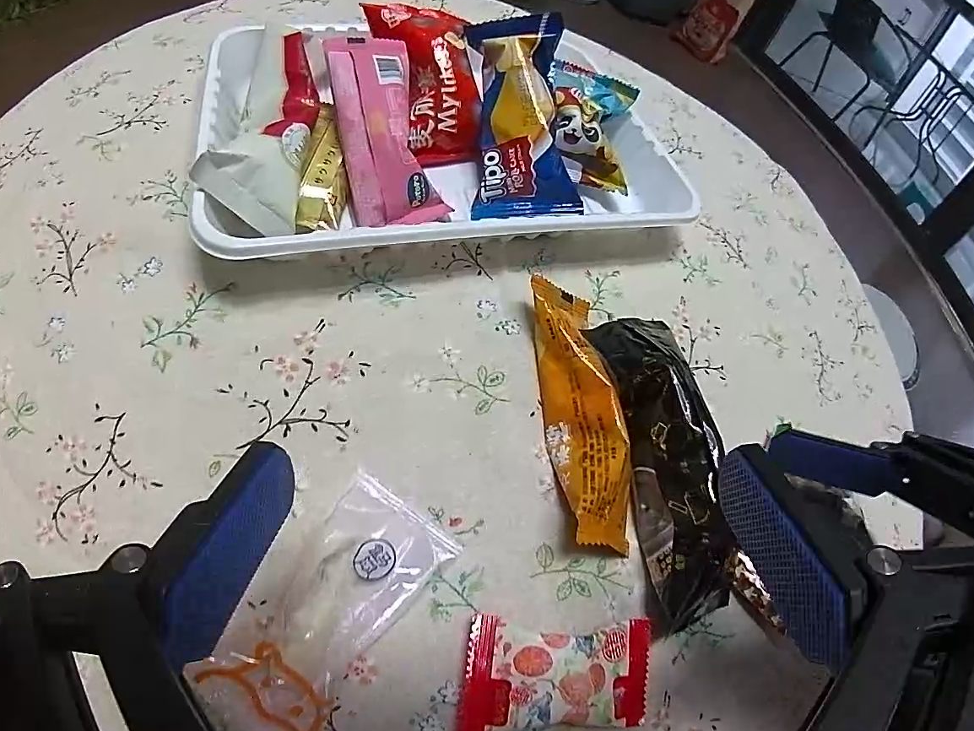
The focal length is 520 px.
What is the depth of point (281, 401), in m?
0.209
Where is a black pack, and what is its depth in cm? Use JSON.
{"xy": [669, 452], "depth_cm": 22.0}
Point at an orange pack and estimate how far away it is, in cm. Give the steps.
Position in the image: (578, 419)
Edge pixels: (542, 421), (621, 410)
Size in pixels = sqrt((621 - 542)**2 + (421 - 410)**2) = 80 px
Actual size ~ 3.7 cm
Depth = focal length * actual size / size in pixels = 520 * 3.7 / 80 = 24.1 cm
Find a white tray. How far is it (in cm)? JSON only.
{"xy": [657, 220], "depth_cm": 31.5}
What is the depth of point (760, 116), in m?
1.829
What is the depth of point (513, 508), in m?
0.214
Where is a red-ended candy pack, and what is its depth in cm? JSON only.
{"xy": [553, 676], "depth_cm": 17.1}
